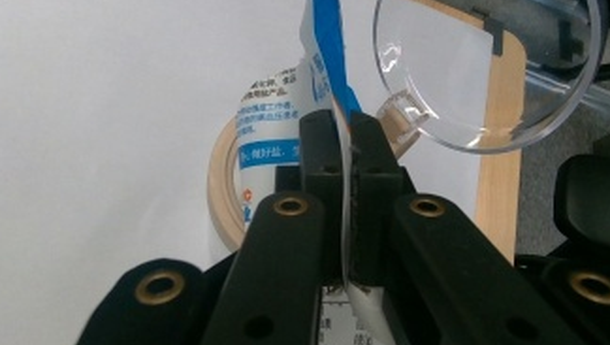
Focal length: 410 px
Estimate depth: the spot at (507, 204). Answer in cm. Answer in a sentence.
It's about 30.3 cm away.
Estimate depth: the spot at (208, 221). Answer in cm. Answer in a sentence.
It's about 24.4 cm away.
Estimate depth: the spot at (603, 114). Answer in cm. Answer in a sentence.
It's about 122.4 cm away.
